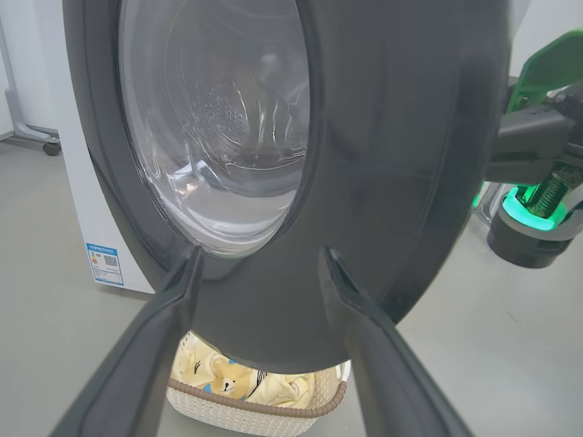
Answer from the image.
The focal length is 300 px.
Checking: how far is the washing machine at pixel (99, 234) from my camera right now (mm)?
528 mm

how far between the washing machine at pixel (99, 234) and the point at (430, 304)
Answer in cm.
80.2 cm

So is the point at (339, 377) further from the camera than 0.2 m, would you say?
yes

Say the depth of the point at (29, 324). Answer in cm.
52.2 cm

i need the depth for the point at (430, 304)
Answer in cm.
82.3 cm

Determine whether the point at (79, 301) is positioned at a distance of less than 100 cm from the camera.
yes

